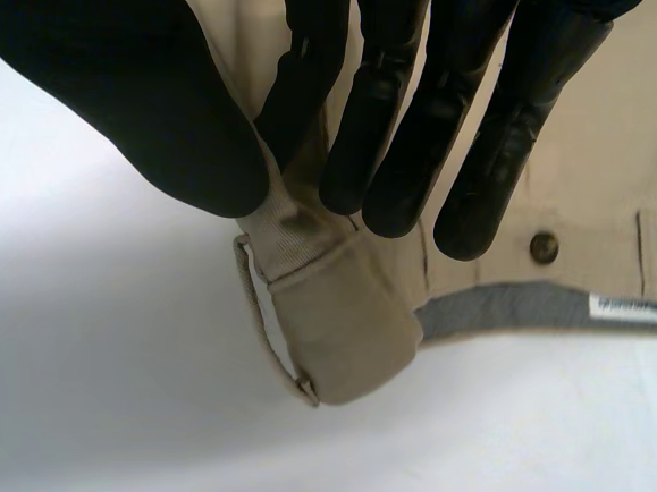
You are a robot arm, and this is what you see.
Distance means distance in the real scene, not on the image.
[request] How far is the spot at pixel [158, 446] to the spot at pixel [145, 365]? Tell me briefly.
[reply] The distance is about 0.047m.
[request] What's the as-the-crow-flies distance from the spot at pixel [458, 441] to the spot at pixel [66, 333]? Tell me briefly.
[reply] approx 0.246m
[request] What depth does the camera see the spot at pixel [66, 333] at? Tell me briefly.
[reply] Looks like 0.260m.
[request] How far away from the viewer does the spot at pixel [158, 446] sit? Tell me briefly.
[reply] It's about 0.259m away.
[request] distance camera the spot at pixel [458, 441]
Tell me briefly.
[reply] 0.276m or so.
